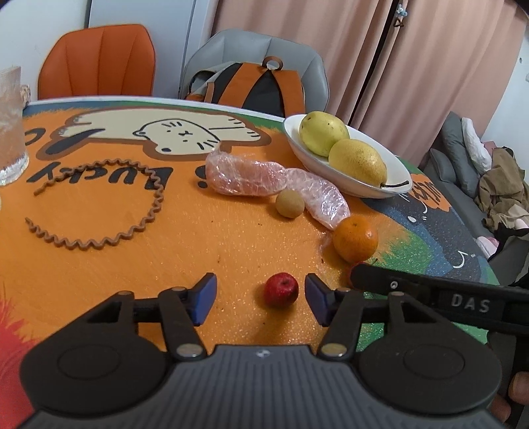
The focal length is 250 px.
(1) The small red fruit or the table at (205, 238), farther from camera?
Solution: The table is further away.
